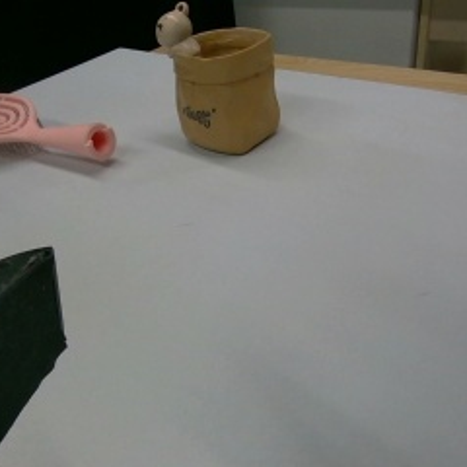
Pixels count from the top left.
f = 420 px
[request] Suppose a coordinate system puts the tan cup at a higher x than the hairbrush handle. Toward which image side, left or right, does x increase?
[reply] Right.
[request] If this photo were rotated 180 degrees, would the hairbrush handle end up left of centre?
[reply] No.
